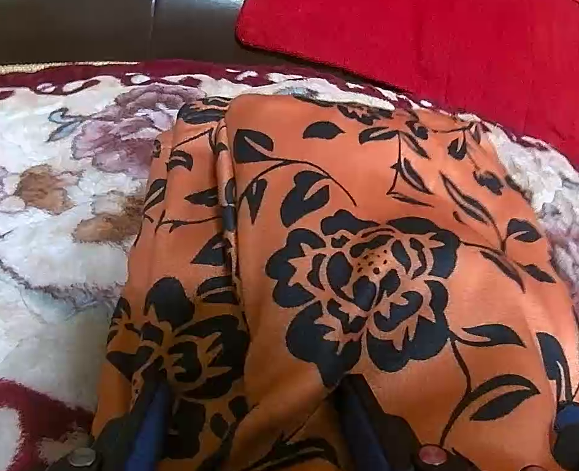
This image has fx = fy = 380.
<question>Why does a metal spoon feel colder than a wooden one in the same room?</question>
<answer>Metal conducts heat away from your hand faster than wood does.</answer>
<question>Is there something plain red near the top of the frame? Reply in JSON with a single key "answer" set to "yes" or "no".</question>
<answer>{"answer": "yes"}</answer>
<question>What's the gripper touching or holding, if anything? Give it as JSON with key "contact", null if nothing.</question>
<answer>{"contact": "orange fabric with black flower print"}</answer>
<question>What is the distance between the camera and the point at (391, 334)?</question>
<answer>The estimated depth of the point at (391, 334) from the camera is 4.6 inches.</answer>
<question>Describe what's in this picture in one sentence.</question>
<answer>A folded orange fabric item with a black flower and leaf print lies on a cream floral blanket or rug, with dark gripper fingers at the bottom edge and something red at the top.</answer>
